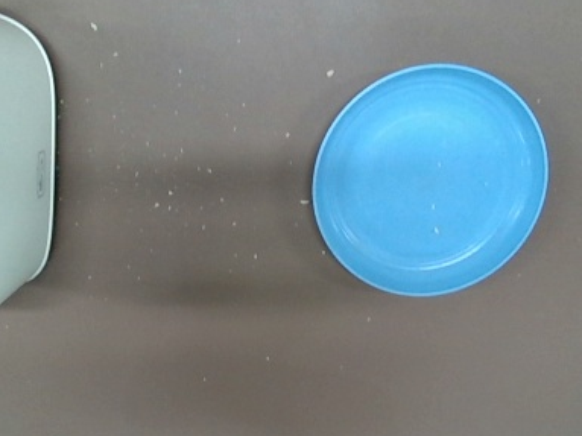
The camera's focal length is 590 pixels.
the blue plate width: 7.9 inches.
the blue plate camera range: 20.3 inches.
